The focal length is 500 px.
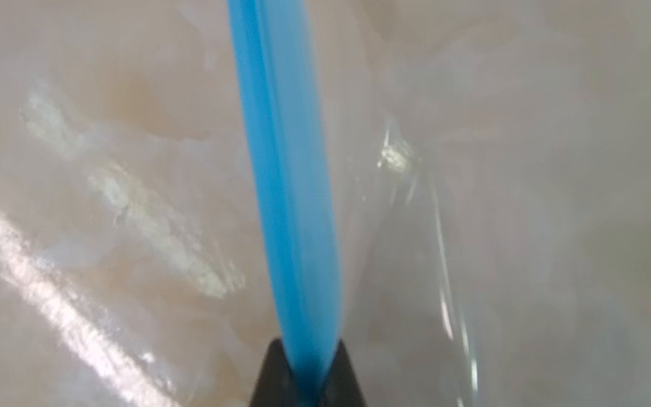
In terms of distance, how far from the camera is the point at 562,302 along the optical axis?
5.01 inches

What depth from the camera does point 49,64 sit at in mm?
117

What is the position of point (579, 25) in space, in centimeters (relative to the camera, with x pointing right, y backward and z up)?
(6.4, -12.1, 4.2)

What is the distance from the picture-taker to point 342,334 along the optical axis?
4.91 inches

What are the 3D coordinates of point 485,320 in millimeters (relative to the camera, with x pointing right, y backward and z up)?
(38, -126, -24)

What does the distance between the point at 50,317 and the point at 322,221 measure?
6.7 centimetres

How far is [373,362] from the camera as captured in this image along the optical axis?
126 mm

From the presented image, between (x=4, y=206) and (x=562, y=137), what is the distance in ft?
0.448

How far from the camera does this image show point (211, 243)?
0.402 ft

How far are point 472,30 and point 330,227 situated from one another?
5.8cm

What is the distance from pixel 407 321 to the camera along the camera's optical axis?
125mm

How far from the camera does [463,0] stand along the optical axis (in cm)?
11.9

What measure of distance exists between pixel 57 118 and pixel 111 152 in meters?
0.015

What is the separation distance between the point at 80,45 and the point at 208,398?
3.32 inches

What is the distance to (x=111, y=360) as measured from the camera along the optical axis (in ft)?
0.407

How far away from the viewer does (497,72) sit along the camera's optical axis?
0.397 ft

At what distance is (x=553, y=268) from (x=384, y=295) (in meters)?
0.042

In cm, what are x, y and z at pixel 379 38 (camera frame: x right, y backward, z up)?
(1.3, -11.9, 3.9)
